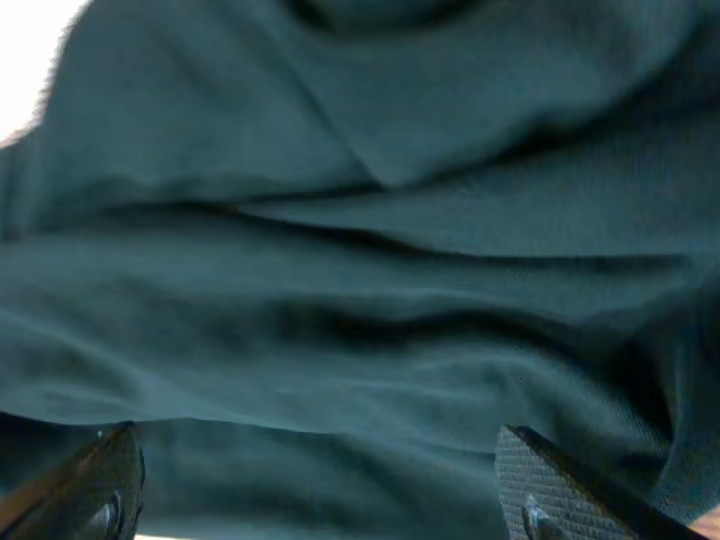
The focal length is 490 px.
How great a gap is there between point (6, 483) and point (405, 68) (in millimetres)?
271

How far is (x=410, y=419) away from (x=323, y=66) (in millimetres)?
129

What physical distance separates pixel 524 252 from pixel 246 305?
0.084m

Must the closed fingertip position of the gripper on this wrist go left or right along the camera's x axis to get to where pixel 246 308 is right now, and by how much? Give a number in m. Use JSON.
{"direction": "left", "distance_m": 0.030}

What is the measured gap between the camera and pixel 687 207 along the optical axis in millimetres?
110

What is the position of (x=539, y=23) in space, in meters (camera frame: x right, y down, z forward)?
(0.035, -0.049, 0.098)

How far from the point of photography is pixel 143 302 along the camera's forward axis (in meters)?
0.163

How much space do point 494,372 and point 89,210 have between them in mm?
147

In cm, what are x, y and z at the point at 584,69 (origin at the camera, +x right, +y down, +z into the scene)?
(4.6, -4.1, 10.3)

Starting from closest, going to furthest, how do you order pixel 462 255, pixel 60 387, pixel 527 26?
pixel 527 26, pixel 462 255, pixel 60 387

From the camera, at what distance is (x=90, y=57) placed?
13.0 centimetres

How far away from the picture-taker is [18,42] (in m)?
0.163

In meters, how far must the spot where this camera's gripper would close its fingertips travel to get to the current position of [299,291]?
0.060

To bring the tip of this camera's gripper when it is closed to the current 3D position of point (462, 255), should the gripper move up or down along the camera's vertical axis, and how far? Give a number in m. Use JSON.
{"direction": "up", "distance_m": 0.038}

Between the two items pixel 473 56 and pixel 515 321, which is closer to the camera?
pixel 473 56

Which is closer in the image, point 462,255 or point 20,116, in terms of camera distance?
point 462,255

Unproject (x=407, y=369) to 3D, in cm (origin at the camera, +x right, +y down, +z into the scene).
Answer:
(1.4, 3.0, 15.0)

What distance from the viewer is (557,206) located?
115 mm

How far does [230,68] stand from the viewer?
0.388 ft

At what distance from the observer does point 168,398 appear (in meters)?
0.180

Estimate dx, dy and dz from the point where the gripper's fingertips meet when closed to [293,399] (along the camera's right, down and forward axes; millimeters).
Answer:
(-18, 12, 78)

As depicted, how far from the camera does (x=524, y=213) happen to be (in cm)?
11.7

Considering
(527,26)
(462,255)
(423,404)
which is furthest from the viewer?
(423,404)

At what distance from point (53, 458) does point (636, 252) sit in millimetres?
268

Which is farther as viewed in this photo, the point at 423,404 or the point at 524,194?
the point at 423,404

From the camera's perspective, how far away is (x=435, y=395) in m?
0.173

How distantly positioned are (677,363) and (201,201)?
5.69 inches
